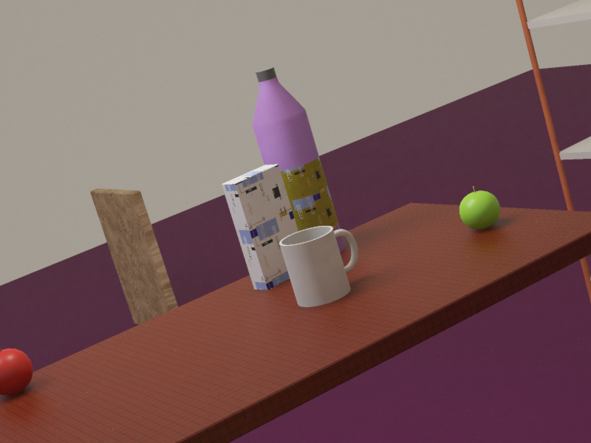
Prompt: The bottle at (292, 153) further away than the surface at (569, 207)? (yes/no)
Response: No.

Prompt: Please report the distance between the lens and the box at (261, 223). In m, please. Digits only.
Response: 1.87

Prompt: What's the distance to the mug at (318, 264) from the camera position in m? Digits only.
Response: 1.71

